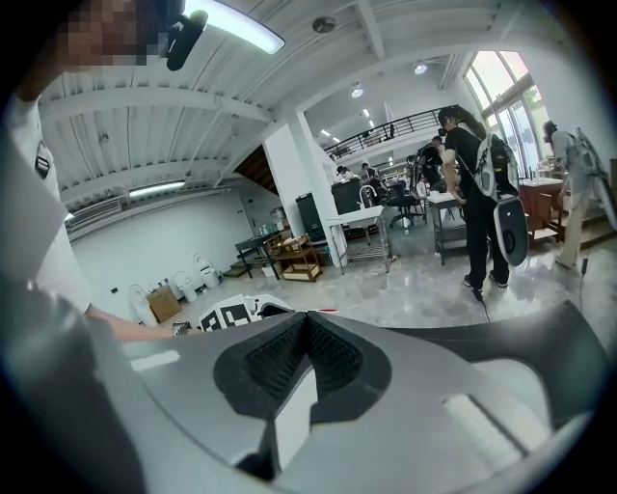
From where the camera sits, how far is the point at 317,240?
287.5 centimetres

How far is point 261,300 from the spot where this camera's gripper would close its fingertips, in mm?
225

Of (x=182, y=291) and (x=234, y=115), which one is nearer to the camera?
(x=234, y=115)

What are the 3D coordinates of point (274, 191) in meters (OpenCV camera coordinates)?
(-1.091, -1.613, 4.416)

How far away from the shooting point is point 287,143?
293.6cm

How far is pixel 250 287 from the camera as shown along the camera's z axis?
2821mm

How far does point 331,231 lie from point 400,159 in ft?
23.85

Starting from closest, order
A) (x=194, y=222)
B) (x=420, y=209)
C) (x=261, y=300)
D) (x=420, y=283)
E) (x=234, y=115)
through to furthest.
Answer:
(x=261, y=300), (x=420, y=283), (x=234, y=115), (x=420, y=209), (x=194, y=222)

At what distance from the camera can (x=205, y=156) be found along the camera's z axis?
248.5cm

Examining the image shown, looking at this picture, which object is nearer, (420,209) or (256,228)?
(420,209)

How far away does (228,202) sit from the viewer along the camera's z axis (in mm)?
4576

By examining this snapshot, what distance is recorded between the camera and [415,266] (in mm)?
1605

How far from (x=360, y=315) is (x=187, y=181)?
4151 millimetres

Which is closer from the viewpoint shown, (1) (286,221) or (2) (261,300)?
(2) (261,300)

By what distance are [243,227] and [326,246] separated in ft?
11.96

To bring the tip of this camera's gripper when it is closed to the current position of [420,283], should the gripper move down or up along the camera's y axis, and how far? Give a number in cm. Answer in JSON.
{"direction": "down", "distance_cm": 38.7}

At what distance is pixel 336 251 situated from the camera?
6.733 ft

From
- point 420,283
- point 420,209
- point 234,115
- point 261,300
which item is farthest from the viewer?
point 420,209

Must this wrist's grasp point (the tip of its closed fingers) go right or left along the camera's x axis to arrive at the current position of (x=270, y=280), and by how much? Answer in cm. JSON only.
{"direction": "left", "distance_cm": 76.6}

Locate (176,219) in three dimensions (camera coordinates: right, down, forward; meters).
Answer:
(-3.729, -0.651, 3.283)

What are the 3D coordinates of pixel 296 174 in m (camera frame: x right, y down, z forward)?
(-0.278, -1.542, 3.115)

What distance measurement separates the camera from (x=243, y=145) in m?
2.47

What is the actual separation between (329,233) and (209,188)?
163.98 inches

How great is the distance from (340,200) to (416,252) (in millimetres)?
1466

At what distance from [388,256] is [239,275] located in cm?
359.0

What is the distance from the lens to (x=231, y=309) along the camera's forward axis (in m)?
0.21

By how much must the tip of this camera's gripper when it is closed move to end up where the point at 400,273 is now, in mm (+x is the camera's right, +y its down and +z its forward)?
(1152, 334, 1525)
